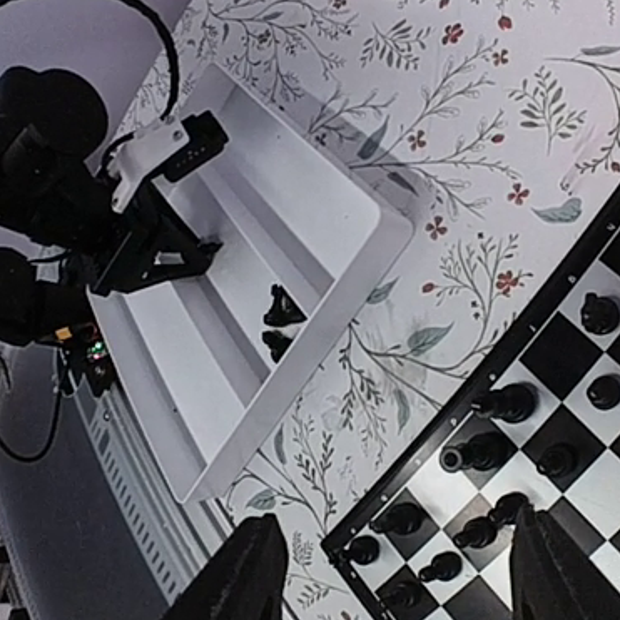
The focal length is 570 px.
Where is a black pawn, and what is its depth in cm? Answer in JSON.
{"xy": [512, 403], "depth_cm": 26.2}
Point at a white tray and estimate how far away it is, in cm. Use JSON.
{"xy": [296, 223], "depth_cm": 40.7}
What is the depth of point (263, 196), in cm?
43.5
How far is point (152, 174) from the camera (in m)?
0.373
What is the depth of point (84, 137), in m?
0.290
